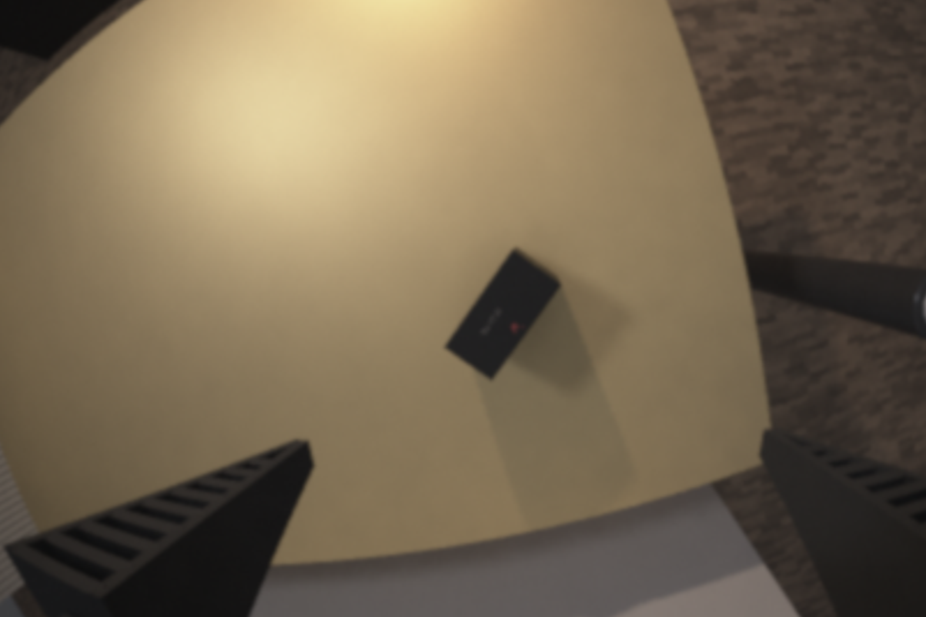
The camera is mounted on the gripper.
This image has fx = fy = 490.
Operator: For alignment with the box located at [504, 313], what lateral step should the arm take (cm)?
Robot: That's 2.2 centimeters to the left.
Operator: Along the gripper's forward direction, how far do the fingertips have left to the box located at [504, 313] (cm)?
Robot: About 29.5 centimeters along the axis.
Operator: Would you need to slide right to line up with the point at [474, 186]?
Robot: nope
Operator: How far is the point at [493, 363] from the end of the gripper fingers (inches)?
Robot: Looks like 12.1 inches.
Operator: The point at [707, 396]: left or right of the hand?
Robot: From what I can see, right.
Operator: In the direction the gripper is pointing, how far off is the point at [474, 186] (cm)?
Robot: About 39.8 centimeters, forward only.
